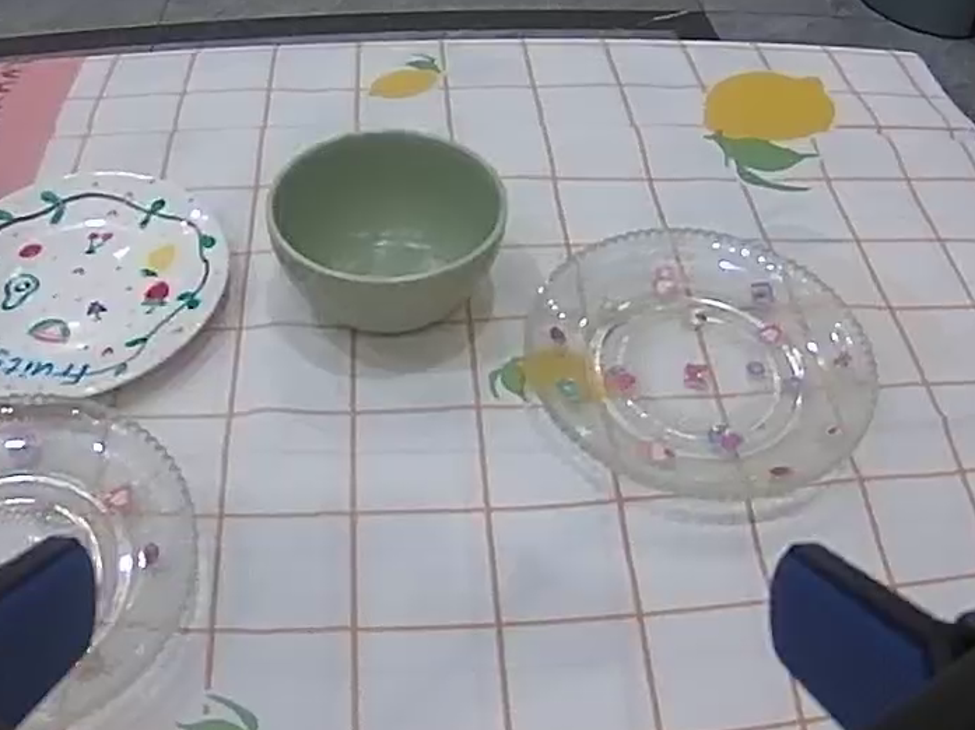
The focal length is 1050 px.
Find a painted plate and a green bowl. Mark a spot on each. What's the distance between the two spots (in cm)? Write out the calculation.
Painted plate: at (81, 284), depth: about 46.2 cm
Green bowl: at (383, 221), depth: about 47.0 cm
Difference across the image: about 14.2 cm
Depth difference = 47.0 - 46.2 = 0.8 cm
Total distance = sqrt(difference across the image^2 + depth difference^2) = sqrt(14.2^2 + 0.8^2) = 14.2 cm
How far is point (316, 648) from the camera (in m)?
0.34
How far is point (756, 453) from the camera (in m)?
0.41
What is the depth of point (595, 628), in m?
0.35
